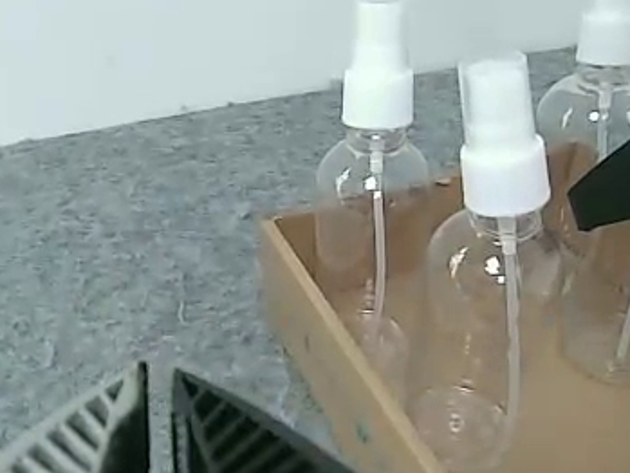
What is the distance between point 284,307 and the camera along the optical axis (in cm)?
30.2

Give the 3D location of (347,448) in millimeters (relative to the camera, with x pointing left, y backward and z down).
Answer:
(-11, -273, 71)

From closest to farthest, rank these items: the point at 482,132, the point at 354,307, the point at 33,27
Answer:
the point at 482,132
the point at 354,307
the point at 33,27

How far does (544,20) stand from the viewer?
0.519 meters

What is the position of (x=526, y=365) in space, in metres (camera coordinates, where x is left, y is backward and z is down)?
(-0.078, -0.312, 0.048)

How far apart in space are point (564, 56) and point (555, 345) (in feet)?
0.851

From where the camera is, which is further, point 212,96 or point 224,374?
point 212,96

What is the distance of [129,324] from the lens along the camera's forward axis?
31.9 cm

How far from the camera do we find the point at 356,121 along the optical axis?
0.254 m

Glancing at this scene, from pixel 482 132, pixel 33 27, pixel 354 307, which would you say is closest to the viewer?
pixel 482 132

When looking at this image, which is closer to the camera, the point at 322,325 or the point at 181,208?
the point at 322,325

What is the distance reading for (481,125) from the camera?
210 mm

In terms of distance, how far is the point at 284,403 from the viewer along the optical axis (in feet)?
0.959

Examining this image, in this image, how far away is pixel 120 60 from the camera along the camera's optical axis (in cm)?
45.2

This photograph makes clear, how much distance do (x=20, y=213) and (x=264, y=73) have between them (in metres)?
0.177

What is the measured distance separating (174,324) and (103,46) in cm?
19.9

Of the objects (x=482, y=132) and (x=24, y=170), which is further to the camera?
(x=24, y=170)

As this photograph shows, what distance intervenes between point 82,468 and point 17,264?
0.266 metres

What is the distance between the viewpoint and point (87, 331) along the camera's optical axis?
31.6 centimetres

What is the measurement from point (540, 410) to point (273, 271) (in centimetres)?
10.6

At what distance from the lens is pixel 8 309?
325 mm

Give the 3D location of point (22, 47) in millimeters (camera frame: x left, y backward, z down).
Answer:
(159, -432, -103)

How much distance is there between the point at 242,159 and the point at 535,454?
198mm
